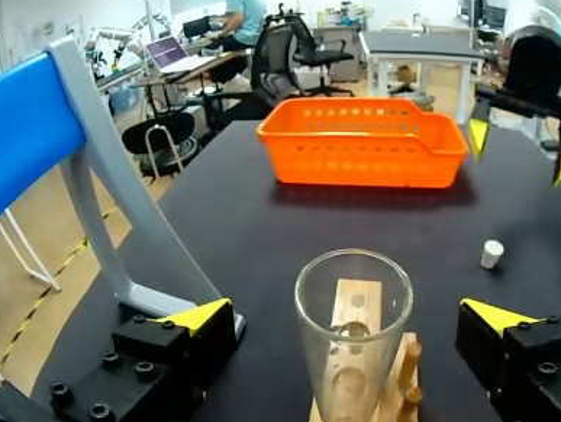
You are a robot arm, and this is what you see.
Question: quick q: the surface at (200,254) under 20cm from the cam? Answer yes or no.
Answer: No

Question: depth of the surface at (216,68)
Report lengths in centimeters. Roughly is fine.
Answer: The camera is 227cm from the surface at (216,68).

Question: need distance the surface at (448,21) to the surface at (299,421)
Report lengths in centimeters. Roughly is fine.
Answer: Straight line: 533cm.

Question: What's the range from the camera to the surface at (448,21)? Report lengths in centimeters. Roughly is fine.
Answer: About 364cm from the camera.

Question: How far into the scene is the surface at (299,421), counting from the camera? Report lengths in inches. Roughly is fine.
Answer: Around 8in.

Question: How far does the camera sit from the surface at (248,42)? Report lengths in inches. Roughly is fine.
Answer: I'd say 86in.

